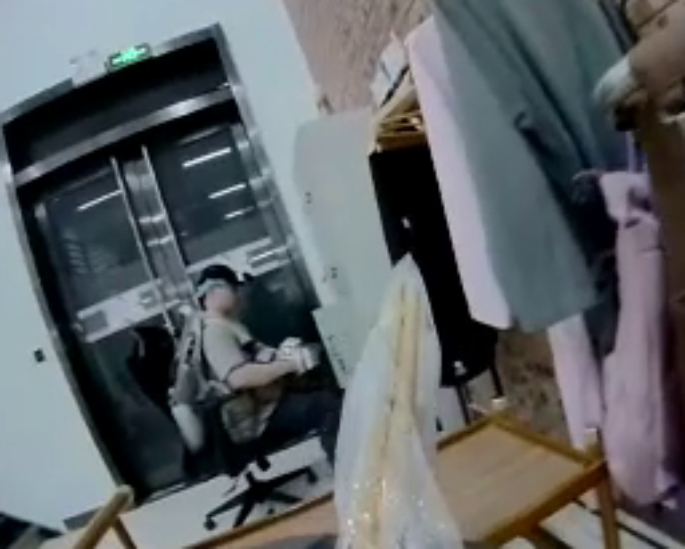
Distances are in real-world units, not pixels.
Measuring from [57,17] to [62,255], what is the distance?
196.9cm

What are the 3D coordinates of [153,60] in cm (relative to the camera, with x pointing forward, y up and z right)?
(288.0, 165.7, -144.6)

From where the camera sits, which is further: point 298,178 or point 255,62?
point 255,62

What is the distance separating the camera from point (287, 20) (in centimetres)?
306.6

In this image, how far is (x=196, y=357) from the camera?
175.5 centimetres

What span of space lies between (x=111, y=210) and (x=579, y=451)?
3306 mm

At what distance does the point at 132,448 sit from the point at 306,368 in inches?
76.24

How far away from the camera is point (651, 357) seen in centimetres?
41.9

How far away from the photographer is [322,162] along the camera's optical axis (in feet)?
6.751

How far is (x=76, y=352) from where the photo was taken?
2758 millimetres

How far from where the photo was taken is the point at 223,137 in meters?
3.086

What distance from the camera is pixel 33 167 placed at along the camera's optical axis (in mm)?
2690

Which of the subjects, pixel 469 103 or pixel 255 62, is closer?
pixel 469 103

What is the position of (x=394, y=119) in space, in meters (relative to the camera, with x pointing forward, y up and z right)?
(1.032, 0.406, 0.130)

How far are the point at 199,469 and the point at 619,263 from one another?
1.905 metres

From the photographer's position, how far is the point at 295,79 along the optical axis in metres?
3.036

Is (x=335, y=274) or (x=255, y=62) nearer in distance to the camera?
(x=335, y=274)

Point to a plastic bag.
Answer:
(394,435)
